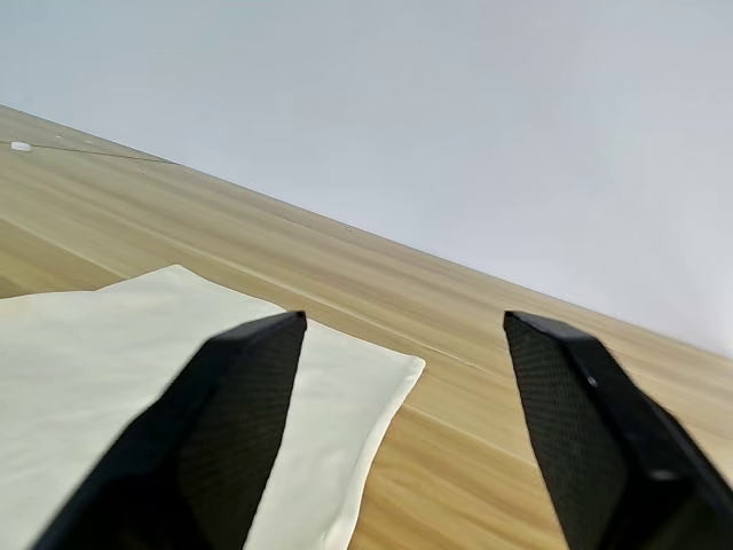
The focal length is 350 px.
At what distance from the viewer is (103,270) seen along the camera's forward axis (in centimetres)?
33.2

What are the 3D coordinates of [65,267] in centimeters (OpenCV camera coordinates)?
(-28.5, -2.3, 32.1)

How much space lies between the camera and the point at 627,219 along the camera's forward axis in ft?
1.686

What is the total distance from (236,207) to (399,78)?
0.330 metres

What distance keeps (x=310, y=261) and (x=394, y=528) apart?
0.346 meters

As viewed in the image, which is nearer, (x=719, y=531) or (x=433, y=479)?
(x=719, y=531)

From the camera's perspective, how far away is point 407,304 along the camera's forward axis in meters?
0.437

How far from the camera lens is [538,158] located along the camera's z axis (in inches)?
20.44

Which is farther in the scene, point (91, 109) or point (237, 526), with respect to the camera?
point (91, 109)

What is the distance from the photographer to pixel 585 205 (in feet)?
1.713

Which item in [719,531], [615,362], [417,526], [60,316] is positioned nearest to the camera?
[719,531]

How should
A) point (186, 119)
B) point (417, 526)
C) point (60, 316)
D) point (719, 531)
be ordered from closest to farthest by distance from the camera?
point (719, 531) → point (417, 526) → point (60, 316) → point (186, 119)

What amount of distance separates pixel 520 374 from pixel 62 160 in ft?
2.518

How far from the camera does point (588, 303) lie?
0.565m

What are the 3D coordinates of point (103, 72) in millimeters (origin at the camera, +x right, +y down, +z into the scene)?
(-529, -430, 673)

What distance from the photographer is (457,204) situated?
0.573 meters

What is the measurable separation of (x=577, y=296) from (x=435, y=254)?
0.237 meters

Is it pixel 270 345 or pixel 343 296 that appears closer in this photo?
pixel 270 345

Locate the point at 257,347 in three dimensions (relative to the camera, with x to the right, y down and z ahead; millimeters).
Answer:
(-24, 12, 73)

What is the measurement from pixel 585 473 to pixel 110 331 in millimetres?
318

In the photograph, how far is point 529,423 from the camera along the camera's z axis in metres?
0.086

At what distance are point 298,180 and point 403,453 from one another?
1.744 feet

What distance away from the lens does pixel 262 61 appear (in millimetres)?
581
